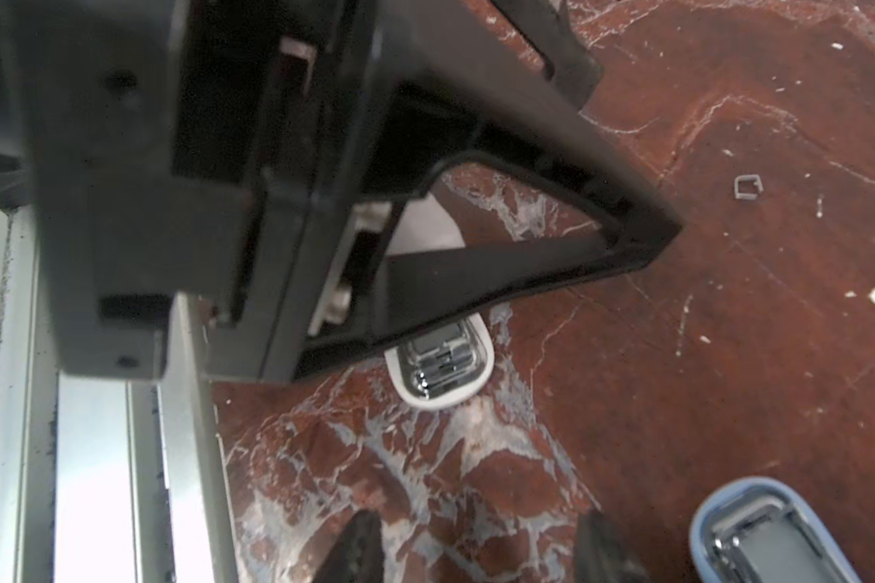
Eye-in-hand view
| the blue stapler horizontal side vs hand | Right. |
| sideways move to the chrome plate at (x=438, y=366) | Left 0.7 cm. |
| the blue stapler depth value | 10.3 cm. |
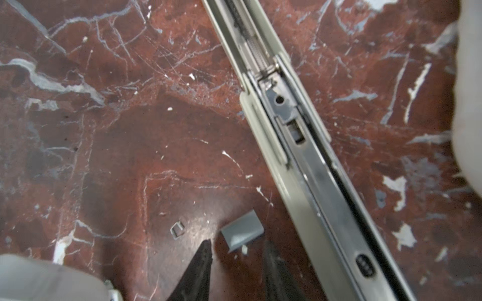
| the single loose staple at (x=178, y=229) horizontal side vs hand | Left. |
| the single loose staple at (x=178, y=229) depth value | 11.0 cm. |
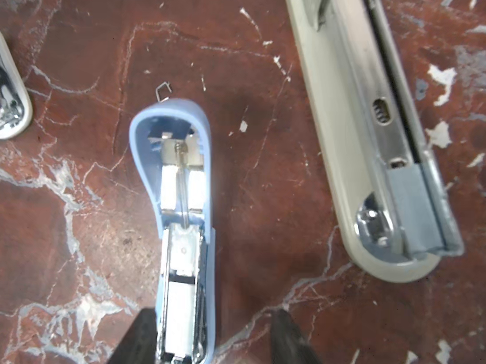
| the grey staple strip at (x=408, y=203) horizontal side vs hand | Right. |
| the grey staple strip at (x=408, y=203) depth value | 9.7 cm. |
